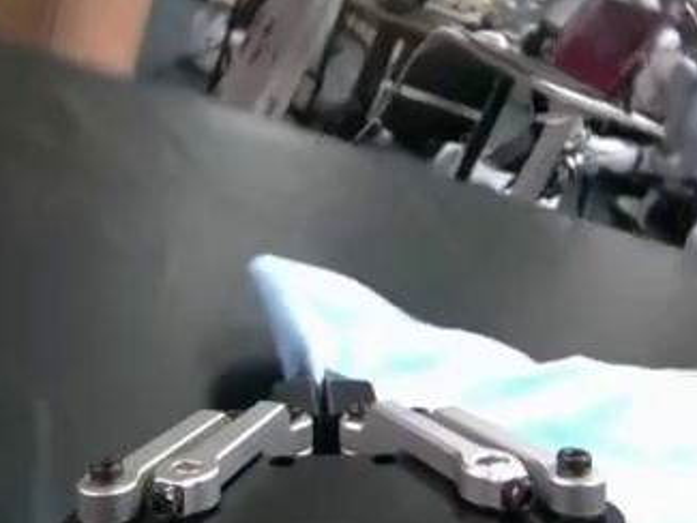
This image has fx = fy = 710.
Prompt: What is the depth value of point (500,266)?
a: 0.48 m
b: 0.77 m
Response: a

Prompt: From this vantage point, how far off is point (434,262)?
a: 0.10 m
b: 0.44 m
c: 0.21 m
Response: b

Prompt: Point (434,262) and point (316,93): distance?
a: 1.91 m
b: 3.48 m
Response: a

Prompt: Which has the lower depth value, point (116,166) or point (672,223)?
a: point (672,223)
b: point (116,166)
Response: b

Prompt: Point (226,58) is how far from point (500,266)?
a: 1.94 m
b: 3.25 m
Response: b

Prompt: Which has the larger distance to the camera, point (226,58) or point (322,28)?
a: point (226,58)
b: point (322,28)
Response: a

